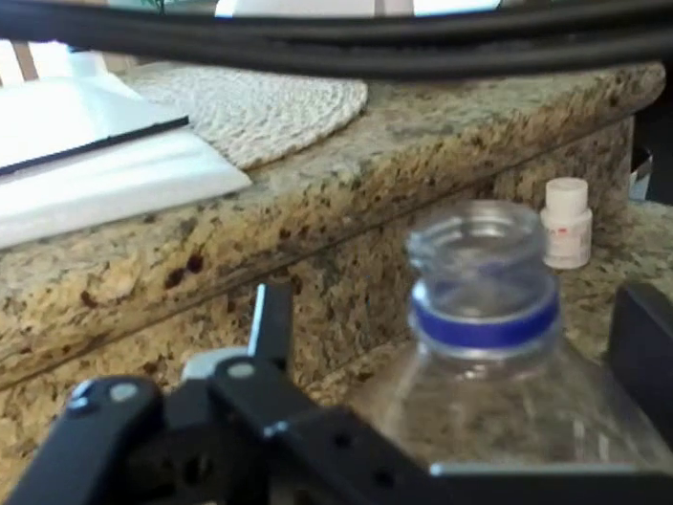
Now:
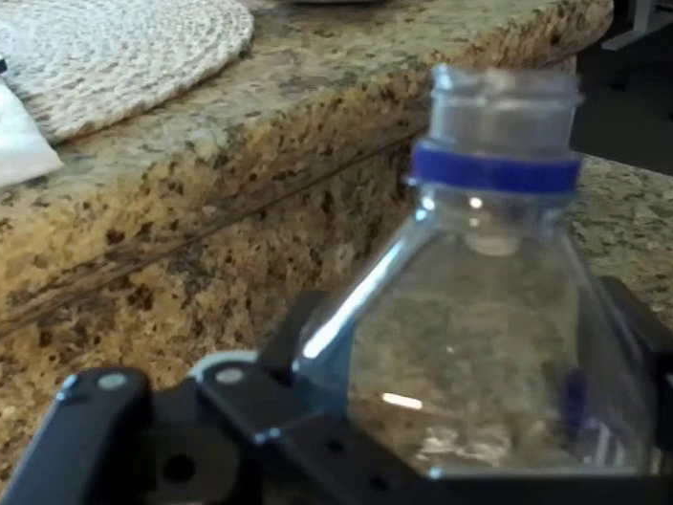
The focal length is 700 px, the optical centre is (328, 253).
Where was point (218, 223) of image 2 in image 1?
[351, 231]
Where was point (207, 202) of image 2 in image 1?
[346, 214]
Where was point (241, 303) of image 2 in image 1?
[361, 298]
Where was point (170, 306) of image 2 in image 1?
[312, 294]
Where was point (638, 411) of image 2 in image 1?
moved
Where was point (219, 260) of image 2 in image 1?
[348, 262]
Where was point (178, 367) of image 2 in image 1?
[314, 342]
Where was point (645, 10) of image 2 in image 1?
out of view
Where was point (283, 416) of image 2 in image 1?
on the gripper
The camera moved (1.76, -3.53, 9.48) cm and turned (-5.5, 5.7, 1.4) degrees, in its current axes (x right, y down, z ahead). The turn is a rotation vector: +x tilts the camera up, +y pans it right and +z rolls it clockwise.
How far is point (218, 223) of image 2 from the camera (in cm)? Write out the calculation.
In image 1: (351, 231)
Lens distortion: small
Corrected for the turn = (351, 231) rotated by (5.5, -5.7, -1.4) degrees = (280, 163)
Disparity in x = 280 - 218 = 62 px
Pixels from centre = 280 - 328 = -48 px
Depth = (focal length × move right - pixels from centre × move ahead) / disparity = (700 × 1.76 - (-48) × 9.48) / 62 = (1232 - (-455.04)) / 62 = 1687.04 / 62 = 27.2 cm
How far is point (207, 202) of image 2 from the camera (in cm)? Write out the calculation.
In image 1: (346, 214)
Lens distortion: small
Corrected for the turn = (346, 214) rotated by (5.5, -5.7, -1.4) degrees = (274, 146)
Disparity in x = 274 - 207 = 67 px
Pixels from centre = 274 - 328 = -54 px
Depth = (focal length × move right - pixels from centre × move ahead) / disparity = (700 × 1.76 - (-54) × 9.48) / 67 = (1232 - (-511.92)) / 67 = 1743.92 / 67 = 26.0 cm
